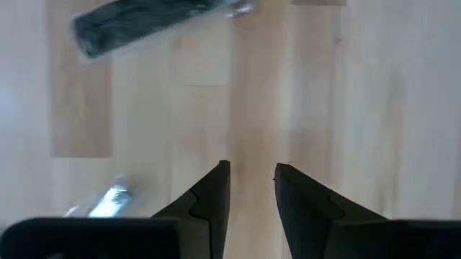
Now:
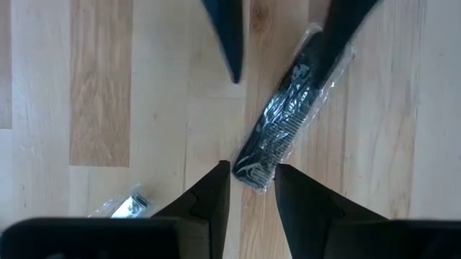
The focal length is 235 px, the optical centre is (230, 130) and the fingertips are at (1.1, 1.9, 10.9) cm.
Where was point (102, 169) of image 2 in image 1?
[84, 160]
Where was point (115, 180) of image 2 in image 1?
[98, 170]
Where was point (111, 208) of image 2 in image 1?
[95, 199]
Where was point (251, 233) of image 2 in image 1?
[237, 222]
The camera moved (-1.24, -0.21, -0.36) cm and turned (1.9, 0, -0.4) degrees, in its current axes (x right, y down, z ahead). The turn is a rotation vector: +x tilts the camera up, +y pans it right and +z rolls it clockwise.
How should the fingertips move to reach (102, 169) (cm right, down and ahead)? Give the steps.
Same point in image 1: (84, 160)
Lens distortion: small
Corrected for the turn = (84, 160) rotated by (-1.9, 0, 0.4) degrees = (83, 167)
Disparity in x = 83 − 102 = -19 px
Pixels from centre = 83 − 230 = -147 px
Depth = (focal length × move right − pixels from centre × move ahead) / disparity = (235 × (-1.24) − (-147) × (-0.36)) / (-19) = (-291.4 − 52.92) / (-19) = -344.32 / (-19) = 18.1 cm
Right of the camera = (x − centre x) × depth / focal length = (102 − 230) × 18.1 / 235 = -9.9 cm
Down from the camera = (y − centre y) × depth / focal length = (169 − 130) × 18.1 / 235 = 3.0 cm
From the fingertips = (right, down, depth) − fingertips = (-9.9, 3.0, 18.1) − (1.1, 1.9, 10.9) = (-11.0, 1.1, 7.2) cm
Between the fingers? no
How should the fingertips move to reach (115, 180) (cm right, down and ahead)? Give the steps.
Same point in image 1: (98, 170)
Lens distortion: small
Corrected for the turn = (98, 170) rotated by (-1.9, 0, 0.4) degrees = (97, 177)
Disparity in x = 97 − 115 = -18 px
Pixels from centre = 97 − 230 = -133 px
Depth = (focal length × move right − pixels from centre × move ahead) / disparity = (235 × (-1.24) − (-133) × (-0.36)) / (-18) = (-291.4 − 47.88) / (-18) = -339.28 / (-18) = 18.8 cm
Right of the camera = (x − centre x) × depth / focal length = (115 − 230) × 18.8 / 235 = -9.2 cm
Down from the camera = (y − centre y) × depth / focal length = (180 − 130) × 18.8 / 235 = 4.0 cm
From the fingertips = (right, down, depth) − fingertips = (-9.2, 4.0, 18.8) − (1.1, 1.9, 10.9) = (-10.3, 2.1, 7.9) cm
Between the fingers? no
